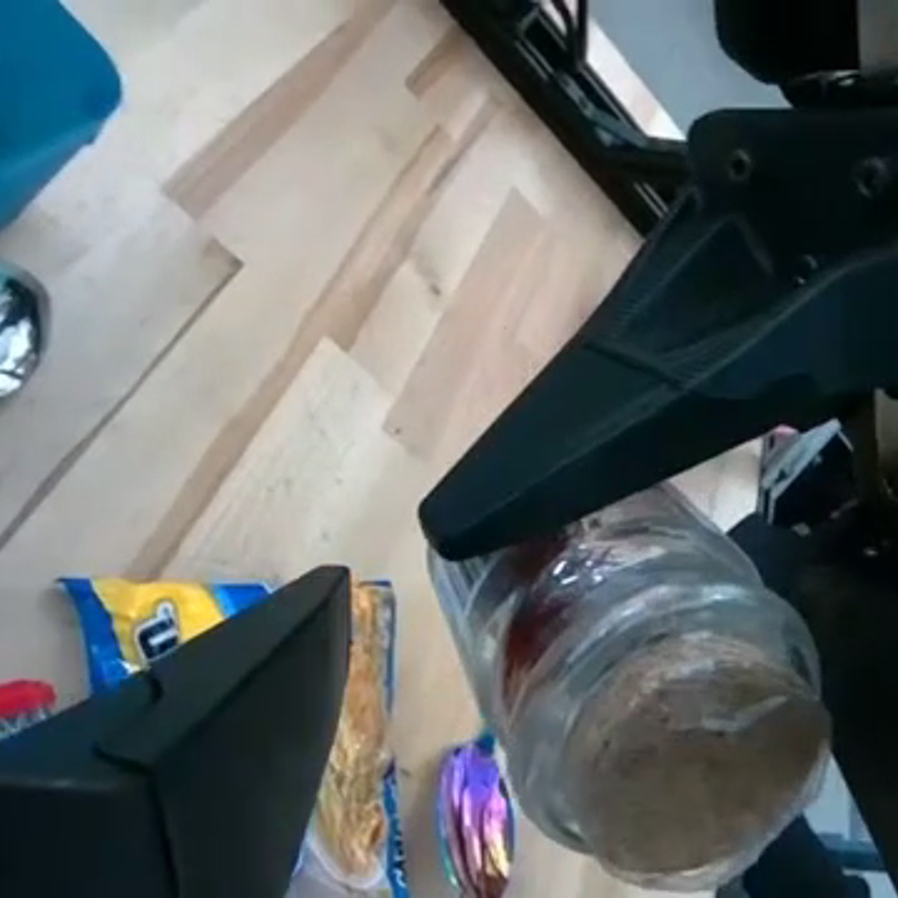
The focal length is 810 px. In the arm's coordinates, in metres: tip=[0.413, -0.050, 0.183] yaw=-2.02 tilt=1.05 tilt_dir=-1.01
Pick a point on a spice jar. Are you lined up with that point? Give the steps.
Spice jar: at (639, 662)
Where the gripper would land, going straight down: (580, 598)
Error right in the picture ≈ -0.012 m, ignoring height (the point only appears right of the landing spot because of the viewpoint)
Error up in the picture ≈ -0.014 m
Picture right, in the arm's axes = (cos(yaw), sin(yaw)) = (cos(-2.02), sin(-2.02)) = (-0.434, -0.901)
Picture up, in the arm's axes = (-sin(yaw), cos(yaw)) = (0.901, -0.434)
Move = error right × picture right + error up × picture up = -0.012 × (-0.434, -0.901) + (-0.014) × (0.901, -0.434) = (-0.007, 0.017) m
Target = tip + move = (0.413, -0.050) + (-0.007, 0.017) = (0.406, -0.033) m
Length of the move = √((-0.007)² + 0.017²) = 0.018 m
Lined up (within 0.02 m)? 0.018 < 0.02, so yes
